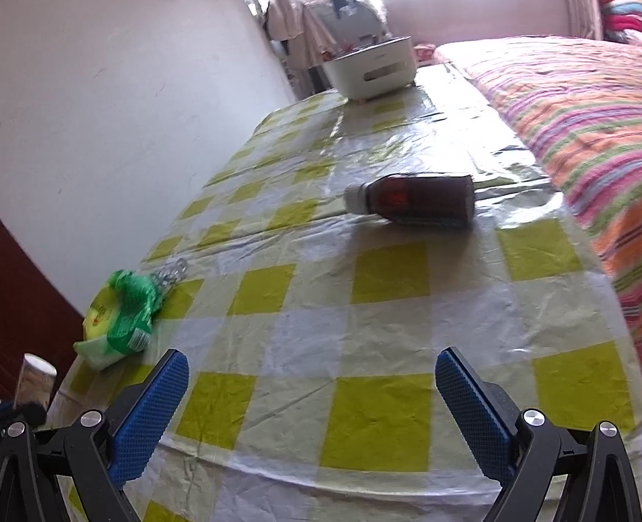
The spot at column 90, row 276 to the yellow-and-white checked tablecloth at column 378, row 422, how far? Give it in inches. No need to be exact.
Close to 25 inches.
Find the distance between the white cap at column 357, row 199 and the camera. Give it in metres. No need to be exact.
0.26 metres or so.
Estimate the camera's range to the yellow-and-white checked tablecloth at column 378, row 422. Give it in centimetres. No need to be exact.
I'd estimate 14 centimetres.
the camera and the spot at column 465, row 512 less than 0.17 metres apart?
Yep
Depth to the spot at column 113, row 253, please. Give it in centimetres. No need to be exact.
It's roughly 57 centimetres from the lens.
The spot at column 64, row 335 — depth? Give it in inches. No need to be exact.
I'd estimate 13 inches.
